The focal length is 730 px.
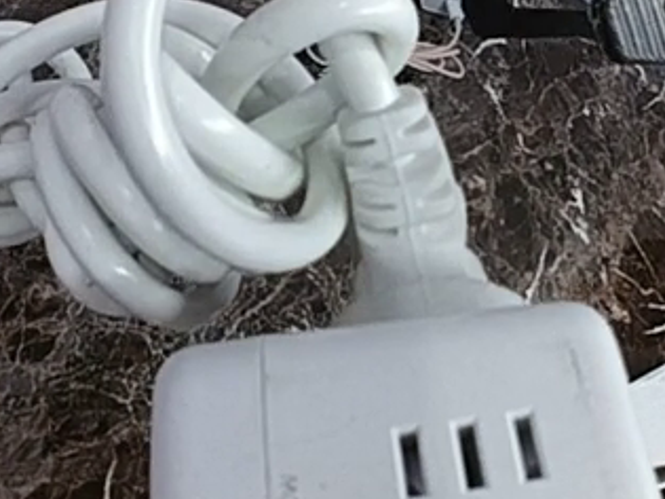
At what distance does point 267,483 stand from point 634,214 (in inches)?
18.26

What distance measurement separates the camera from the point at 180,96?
9.5 cm

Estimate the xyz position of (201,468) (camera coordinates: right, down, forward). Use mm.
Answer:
(-15, 24, 76)

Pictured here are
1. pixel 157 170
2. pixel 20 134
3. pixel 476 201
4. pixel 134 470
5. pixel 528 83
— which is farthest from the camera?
pixel 528 83

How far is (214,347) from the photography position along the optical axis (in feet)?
0.283

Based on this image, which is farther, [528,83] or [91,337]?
[528,83]

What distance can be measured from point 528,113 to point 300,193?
1.334 feet

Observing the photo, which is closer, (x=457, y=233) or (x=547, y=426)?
(x=547, y=426)

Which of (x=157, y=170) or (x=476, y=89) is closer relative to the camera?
(x=157, y=170)

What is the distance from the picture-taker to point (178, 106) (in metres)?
0.095

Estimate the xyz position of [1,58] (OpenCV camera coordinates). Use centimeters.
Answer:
(-6.5, -3.6, 12.8)

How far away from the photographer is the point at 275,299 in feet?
1.064

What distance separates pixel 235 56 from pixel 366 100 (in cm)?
1.9

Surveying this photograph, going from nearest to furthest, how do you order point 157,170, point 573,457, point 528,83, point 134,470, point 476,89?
point 573,457, point 157,170, point 134,470, point 476,89, point 528,83

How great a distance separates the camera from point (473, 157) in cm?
43.2

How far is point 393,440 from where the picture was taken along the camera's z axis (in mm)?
76

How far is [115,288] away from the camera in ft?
0.362

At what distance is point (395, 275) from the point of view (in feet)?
0.326

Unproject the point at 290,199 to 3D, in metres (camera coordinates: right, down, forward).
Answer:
(-0.006, -0.007, 0.110)

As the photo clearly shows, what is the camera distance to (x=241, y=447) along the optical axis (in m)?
0.078

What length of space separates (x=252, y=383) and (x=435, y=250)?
33mm

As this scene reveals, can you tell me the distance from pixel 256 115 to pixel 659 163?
0.504 metres
